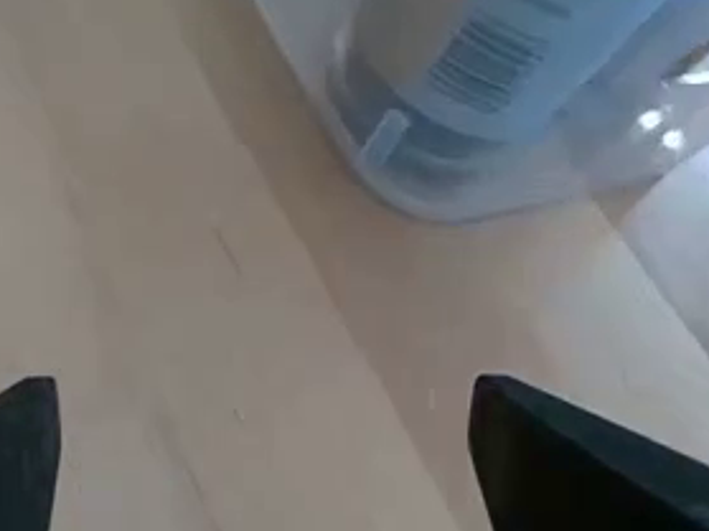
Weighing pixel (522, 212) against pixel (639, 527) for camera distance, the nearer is pixel (639, 527).
